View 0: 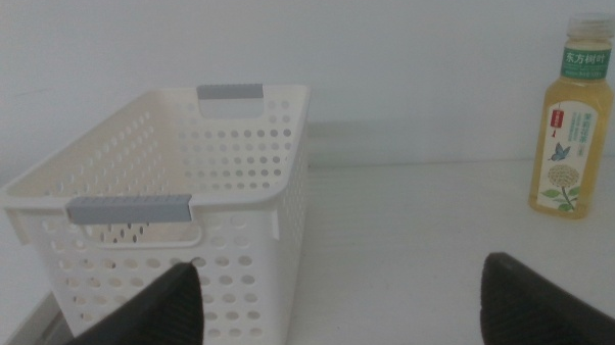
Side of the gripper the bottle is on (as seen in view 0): right
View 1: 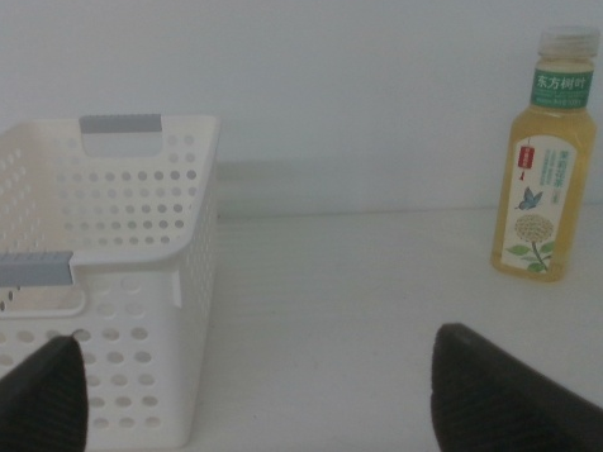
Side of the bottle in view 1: right.
